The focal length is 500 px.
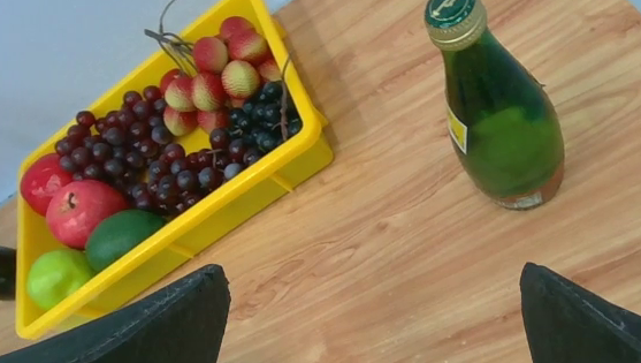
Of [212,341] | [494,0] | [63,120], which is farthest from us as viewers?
[63,120]

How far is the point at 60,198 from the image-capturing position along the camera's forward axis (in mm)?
552

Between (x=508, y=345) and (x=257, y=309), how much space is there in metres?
0.22

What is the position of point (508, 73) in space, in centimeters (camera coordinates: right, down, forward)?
(10.1, -5.8, 25.9)

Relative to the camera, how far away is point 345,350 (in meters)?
0.39

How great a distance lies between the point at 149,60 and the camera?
1.974 feet

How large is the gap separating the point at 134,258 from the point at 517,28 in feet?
1.32

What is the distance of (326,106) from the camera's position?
0.51 m

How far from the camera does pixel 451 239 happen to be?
37.8cm

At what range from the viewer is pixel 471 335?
1.109 ft

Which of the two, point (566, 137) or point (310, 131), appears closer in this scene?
point (566, 137)

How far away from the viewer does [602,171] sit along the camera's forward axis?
33.8 centimetres

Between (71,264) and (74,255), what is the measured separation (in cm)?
1.4

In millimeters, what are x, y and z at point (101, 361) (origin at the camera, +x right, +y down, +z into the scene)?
(-36, 30, 83)

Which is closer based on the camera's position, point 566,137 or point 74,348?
point 74,348

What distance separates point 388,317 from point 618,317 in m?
0.30

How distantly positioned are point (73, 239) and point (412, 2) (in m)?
0.43

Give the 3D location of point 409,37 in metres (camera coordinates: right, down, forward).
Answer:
(0.089, -0.142, 0.492)

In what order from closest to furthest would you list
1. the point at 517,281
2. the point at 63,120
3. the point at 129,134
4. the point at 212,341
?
the point at 212,341
the point at 517,281
the point at 129,134
the point at 63,120

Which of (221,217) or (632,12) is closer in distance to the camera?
(632,12)

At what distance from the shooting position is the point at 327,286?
1.375 ft

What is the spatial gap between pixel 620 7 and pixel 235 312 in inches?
16.63

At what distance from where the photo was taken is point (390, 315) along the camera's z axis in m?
0.38
